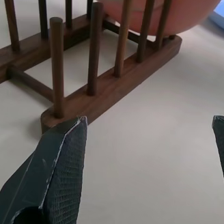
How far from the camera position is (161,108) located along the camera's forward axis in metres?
0.255

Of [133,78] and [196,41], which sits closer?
[133,78]

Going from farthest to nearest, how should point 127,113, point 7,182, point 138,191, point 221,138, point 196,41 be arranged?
point 196,41
point 127,113
point 138,191
point 221,138
point 7,182

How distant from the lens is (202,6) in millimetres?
262

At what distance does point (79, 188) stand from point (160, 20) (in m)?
0.233

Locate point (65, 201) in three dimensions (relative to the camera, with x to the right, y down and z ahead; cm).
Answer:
(-1.2, 2.4, 7.5)

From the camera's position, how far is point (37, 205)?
0.060 metres

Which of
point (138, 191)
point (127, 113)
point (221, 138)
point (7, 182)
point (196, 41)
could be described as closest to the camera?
point (7, 182)

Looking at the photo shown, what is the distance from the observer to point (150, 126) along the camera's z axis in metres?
0.236

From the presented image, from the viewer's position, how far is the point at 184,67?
31.2 cm

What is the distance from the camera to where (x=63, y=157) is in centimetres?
7.6

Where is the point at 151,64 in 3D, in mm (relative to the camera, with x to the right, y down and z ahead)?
(42, -52, 285)

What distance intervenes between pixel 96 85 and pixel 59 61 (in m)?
0.056

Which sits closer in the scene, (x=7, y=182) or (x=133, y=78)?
(x=7, y=182)

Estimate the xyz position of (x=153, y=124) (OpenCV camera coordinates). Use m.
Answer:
(0.037, 0.010, 0.239)

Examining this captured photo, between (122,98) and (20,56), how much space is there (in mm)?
107

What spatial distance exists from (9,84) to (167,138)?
0.501 feet

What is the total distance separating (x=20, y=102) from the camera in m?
0.240

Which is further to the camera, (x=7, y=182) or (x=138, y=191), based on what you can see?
(x=138, y=191)

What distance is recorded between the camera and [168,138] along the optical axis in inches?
8.92

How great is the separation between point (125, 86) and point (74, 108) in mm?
60

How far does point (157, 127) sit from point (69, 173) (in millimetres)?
165

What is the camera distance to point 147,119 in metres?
0.242
